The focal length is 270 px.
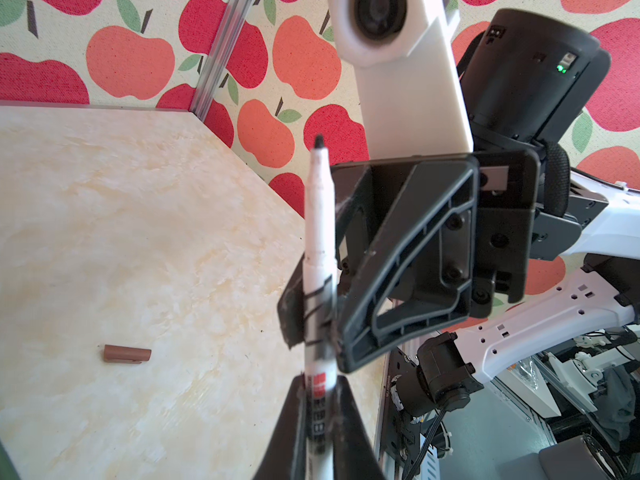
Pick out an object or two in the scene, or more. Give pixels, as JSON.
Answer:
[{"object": "white pen", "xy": [319, 233]}]

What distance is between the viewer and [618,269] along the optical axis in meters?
0.319

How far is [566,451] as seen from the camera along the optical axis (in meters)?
0.595

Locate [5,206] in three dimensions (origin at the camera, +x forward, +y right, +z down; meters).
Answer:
(0.301, -0.356, -0.036)

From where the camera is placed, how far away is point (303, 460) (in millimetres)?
68

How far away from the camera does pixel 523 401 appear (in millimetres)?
795

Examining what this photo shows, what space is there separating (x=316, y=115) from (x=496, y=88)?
0.585 meters

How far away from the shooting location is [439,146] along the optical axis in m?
0.111

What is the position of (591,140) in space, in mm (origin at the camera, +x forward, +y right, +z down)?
(516, 526, -181)

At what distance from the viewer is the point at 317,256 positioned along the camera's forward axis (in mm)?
82

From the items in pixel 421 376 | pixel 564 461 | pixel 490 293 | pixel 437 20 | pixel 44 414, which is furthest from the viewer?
pixel 564 461

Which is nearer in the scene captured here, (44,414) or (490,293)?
(490,293)

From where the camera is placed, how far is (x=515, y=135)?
137mm

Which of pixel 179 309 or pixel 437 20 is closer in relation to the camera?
pixel 437 20

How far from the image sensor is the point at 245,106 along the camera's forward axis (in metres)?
0.726

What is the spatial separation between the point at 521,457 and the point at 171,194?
35.33 inches

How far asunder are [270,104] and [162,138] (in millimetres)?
280

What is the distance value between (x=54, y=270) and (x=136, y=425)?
0.180 metres
